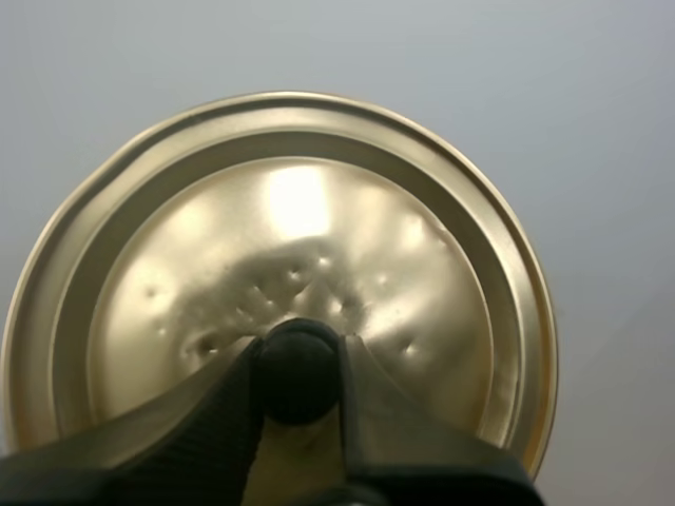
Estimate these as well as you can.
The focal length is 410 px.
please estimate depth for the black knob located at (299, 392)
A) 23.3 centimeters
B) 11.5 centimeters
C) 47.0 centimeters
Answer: B) 11.5 centimeters
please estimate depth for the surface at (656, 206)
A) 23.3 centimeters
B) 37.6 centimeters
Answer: B) 37.6 centimeters
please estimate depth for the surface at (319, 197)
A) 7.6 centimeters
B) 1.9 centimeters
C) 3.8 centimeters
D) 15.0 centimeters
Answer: D) 15.0 centimeters
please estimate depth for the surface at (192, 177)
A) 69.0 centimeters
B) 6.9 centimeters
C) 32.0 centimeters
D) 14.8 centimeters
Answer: D) 14.8 centimeters
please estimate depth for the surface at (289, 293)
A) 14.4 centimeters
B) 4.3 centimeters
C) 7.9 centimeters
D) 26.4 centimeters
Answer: A) 14.4 centimeters
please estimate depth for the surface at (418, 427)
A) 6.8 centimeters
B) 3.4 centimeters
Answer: A) 6.8 centimeters
